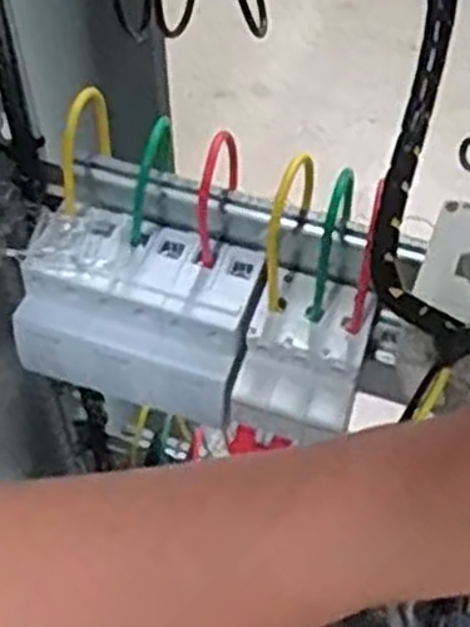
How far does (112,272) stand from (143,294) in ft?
0.058

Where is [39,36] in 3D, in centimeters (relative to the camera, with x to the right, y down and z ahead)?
(-11.1, -15.5, 50.7)

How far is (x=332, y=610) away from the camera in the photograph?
0.260 metres

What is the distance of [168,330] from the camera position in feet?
1.452

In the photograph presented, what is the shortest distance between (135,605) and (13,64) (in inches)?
9.57

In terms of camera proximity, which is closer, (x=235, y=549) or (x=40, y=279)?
(x=235, y=549)

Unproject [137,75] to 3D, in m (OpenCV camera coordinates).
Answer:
(-0.063, -0.151, 0.574)

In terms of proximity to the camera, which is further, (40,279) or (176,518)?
(40,279)

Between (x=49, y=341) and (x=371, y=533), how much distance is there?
0.246 metres

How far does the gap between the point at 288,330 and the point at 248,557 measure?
0.611ft

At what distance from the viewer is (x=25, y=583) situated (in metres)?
0.281

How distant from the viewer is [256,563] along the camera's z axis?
0.849 ft

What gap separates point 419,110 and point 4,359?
0.356m

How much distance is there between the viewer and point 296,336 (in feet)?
1.413

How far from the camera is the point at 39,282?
447 millimetres

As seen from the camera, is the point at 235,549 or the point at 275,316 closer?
the point at 235,549

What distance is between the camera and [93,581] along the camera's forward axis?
276 mm

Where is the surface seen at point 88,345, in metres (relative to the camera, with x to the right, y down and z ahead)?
(-0.070, 0.014, 0.454)

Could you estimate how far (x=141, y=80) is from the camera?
578mm

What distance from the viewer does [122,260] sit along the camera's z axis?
0.442m

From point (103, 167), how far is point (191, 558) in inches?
9.52
